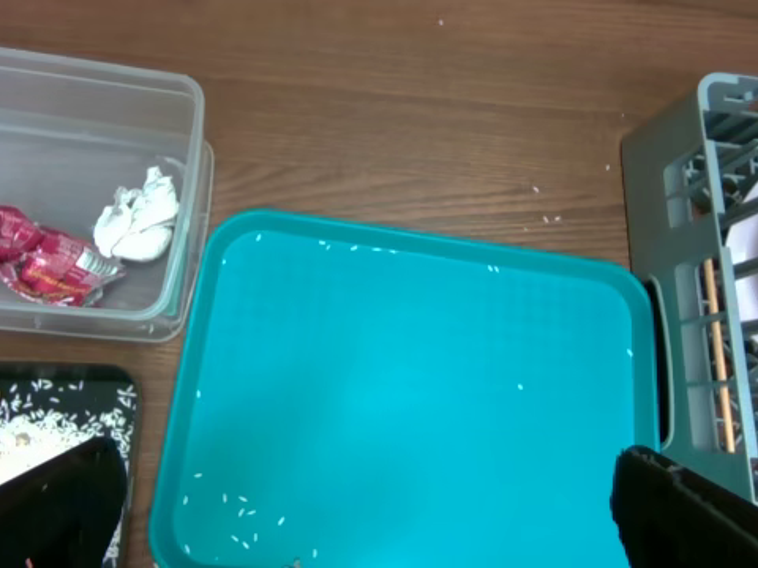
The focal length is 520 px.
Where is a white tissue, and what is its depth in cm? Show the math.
Position in the image: (133, 234)
Opposite edges: (116, 256), (170, 178)
Apparent size = sqrt((170 - 116)**2 + (256 - 178)**2) = 95 px
Actual size ~ 7.5 cm
Depth = focal length * actual size / apparent size = 520 * 7.5 / 95 = 41.1 cm
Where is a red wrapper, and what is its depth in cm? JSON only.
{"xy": [51, 267], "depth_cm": 41.0}
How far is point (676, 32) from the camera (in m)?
0.59
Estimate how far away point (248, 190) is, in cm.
47.2
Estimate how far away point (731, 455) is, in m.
0.38
